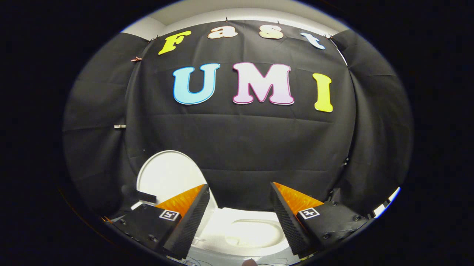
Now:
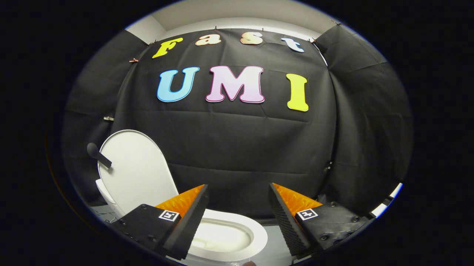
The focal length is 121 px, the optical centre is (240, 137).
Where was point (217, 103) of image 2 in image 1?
[245, 105]
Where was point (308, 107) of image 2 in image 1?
[333, 108]
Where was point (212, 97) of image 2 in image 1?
[239, 98]
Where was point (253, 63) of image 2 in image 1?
[279, 60]
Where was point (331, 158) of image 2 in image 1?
[348, 155]
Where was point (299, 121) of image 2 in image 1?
[324, 122]
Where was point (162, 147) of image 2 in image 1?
[189, 153]
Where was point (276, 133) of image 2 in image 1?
[304, 135]
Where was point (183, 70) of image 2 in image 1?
[201, 67]
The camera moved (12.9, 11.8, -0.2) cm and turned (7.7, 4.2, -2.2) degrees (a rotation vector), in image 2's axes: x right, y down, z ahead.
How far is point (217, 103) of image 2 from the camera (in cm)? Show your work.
Match in image 1: (245, 105)
Lens distortion: too large to triangulate
Depth by eye ≈ 70.1 cm
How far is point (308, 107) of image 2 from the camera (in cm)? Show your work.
Match in image 1: (333, 108)
Lens distortion: too large to triangulate
Depth by eye ≈ 70.0 cm
